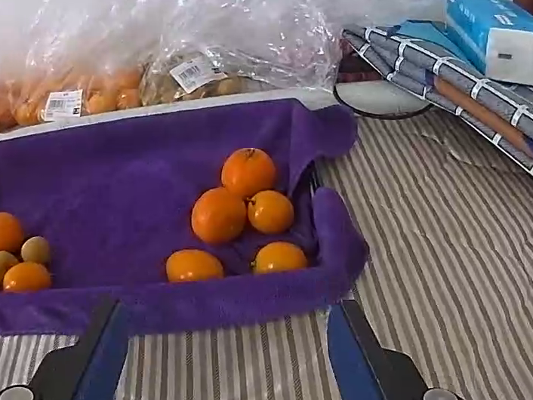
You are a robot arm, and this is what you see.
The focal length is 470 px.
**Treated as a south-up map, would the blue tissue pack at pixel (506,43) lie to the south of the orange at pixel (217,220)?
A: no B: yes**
B

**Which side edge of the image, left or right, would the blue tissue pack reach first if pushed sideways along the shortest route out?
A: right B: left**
A

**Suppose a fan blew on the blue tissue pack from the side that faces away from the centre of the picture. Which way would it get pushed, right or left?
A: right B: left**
B

